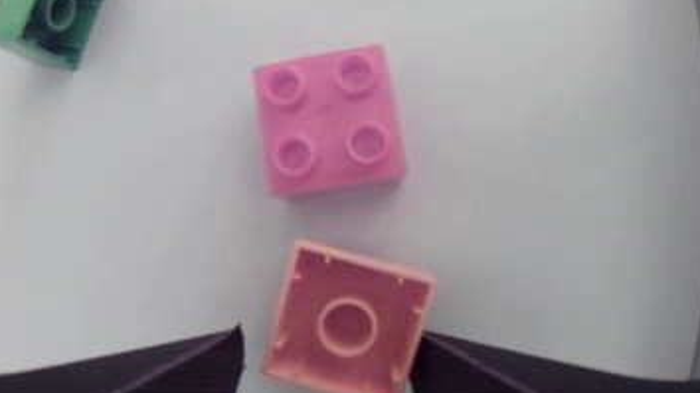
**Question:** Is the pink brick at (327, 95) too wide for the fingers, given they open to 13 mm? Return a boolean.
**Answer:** true

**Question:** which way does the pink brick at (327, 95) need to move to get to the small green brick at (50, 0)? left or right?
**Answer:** left

